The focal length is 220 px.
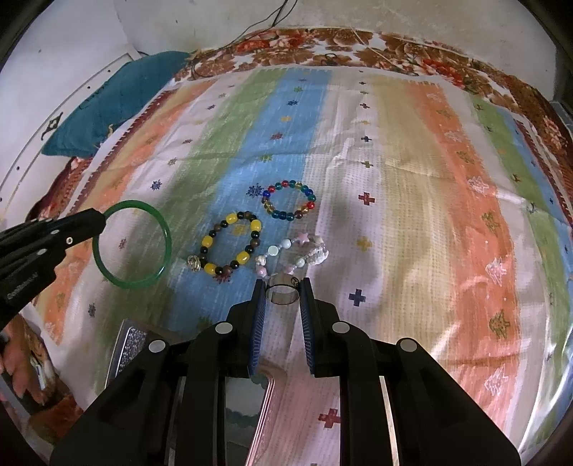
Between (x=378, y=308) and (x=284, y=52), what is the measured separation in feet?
2.569

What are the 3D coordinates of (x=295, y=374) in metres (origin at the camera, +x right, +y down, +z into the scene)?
(0.009, 0.125, 0.168)

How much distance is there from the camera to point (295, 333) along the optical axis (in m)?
0.188

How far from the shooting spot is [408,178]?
249 millimetres

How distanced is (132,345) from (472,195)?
0.439 meters

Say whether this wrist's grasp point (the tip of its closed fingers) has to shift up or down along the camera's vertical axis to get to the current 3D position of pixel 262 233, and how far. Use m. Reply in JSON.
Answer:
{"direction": "up", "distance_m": 0.038}

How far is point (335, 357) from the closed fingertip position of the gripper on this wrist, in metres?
0.064

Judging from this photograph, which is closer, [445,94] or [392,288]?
[392,288]

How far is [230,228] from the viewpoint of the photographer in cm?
25.9

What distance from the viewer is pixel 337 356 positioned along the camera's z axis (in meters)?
0.068

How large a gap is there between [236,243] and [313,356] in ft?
0.631

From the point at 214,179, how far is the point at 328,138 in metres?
0.182

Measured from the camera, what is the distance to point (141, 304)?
216mm

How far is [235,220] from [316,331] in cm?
20.5

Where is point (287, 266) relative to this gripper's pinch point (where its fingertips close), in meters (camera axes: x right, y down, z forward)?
(0.001, -0.004, 0.091)

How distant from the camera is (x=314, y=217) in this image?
0.244 meters

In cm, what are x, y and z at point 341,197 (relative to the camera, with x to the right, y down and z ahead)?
(6.5, -4.3, 25.0)

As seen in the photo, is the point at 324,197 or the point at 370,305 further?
the point at 324,197

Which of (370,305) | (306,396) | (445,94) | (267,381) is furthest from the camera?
(445,94)

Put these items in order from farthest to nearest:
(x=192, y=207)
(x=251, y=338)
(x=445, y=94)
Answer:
(x=445, y=94), (x=192, y=207), (x=251, y=338)

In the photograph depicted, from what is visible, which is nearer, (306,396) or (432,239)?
(306,396)

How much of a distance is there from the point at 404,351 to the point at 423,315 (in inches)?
5.84

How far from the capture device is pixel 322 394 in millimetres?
149

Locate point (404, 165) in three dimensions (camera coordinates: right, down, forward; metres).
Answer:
(0.162, -0.094, 0.260)

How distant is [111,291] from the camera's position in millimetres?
227

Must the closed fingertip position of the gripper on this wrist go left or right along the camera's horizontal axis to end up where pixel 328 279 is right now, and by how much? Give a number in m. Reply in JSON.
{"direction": "right", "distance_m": 0.040}

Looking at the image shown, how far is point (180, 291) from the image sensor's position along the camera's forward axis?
8.83 inches
